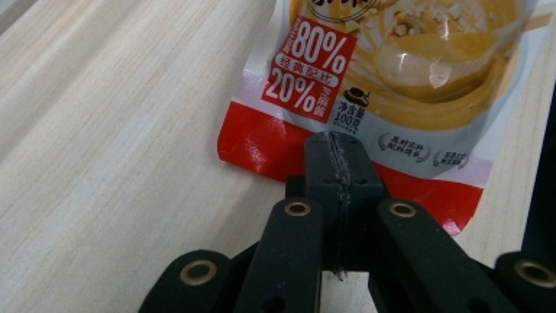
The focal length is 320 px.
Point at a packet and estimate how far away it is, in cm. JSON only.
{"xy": [382, 63], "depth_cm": 10.4}
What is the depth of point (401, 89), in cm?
10.5
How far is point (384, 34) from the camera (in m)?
0.102
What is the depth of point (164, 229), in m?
0.103
